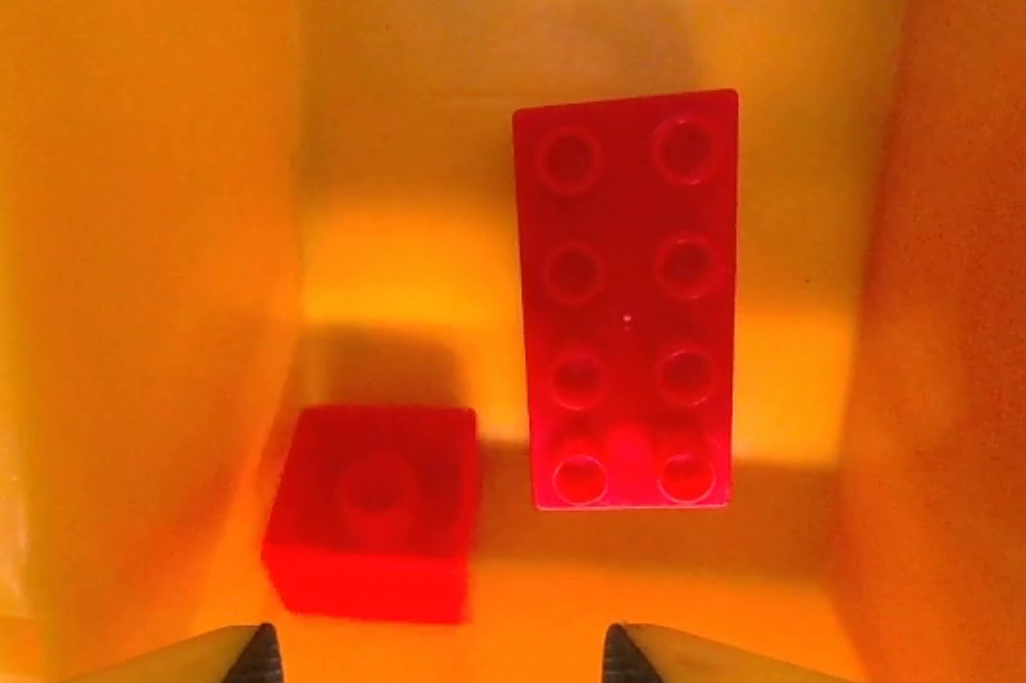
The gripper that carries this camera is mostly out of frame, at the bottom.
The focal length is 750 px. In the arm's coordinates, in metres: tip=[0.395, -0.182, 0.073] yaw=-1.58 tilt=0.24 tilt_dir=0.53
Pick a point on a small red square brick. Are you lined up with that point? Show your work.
Small red square brick: pixel (374, 536)
Spot straight below the gripper: (461, 564)
Offset right in the picture: about -0.014 m
Offset up in the picture: about 0.004 m
Picture right, in the arm's axes = (cos(yaw), sin(yaw)) = (cos(-1.58), sin(-1.58)) = (-0.009, -1.000)
Picture up, in the arm's axes = (-sin(yaw), cos(yaw)) = (1.000, -0.009)
Move = offset right * picture right + offset up * picture up = -0.014 * (-0.009, -1.000) + 0.004 * (1.000, -0.009) = (0.004, 0.014) m
Goal = tip + move = (0.395, -0.182) + (0.004, 0.014) = (0.399, -0.168) m
Distance to move = sqrt(0.004^2 + 0.014^2) = 0.015 m
Lined up (within 0.02 m)? 0.015 < 0.02, so yes
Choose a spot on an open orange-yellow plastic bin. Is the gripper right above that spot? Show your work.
Open orange-yellow plastic bin: pixel (96, 271)
Spot straight below the gripper: (461, 564)
Offset right in the picture: about -0.034 m
Offset up in the picture: about 0.050 m
Picture right, in the arm's axes = (cos(yaw), sin(yaw)) = (cos(-1.58), sin(-1.58)) = (-0.009, -1.000)
Picture up, in the arm's axes = (-sin(yaw), cos(yaw)) = (1.000, -0.009)
Move = offset right * picture right + offset up * picture up = -0.034 * (-0.009, -1.000) + 0.050 * (1.000, -0.009) = (0.050, 0.034) m
Goal = tip + move = (0.395, -0.182) + (0.050, 0.034) = (0.445, -0.148) m
Distance to move = sqrt(0.050^2 + 0.034^2) = 0.060 m
Lined up (within 0.02 m)? 0.060 >= 0.02, so no
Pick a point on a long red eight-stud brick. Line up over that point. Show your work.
Long red eight-stud brick: pixel (629, 300)
Spot straight below the gripper: (461, 564)
Offset right in the picture: about 0.026 m
Offset up in the picture: about 0.041 m
Picture right, in the arm's axes = (cos(yaw), sin(yaw)) = (cos(-1.58), sin(-1.58)) = (-0.009, -1.000)
Picture up, in the arm's axes = (-sin(yaw), cos(yaw)) = (1.000, -0.009)
Move = offset right * picture right + offset up * picture up = 0.026 * (-0.009, -1.000) + 0.041 * (1.000, -0.009) = (0.041, -0.026) m
Goal = tip + move = (0.395, -0.182) + (0.041, -0.026) = (0.436, -0.208) m
Distance to move = sqrt(0.041^2 + (-0.026)^2) = 0.049 m
Lined up before the move (within 0.02 m)? 0.049 >= 0.02, so no
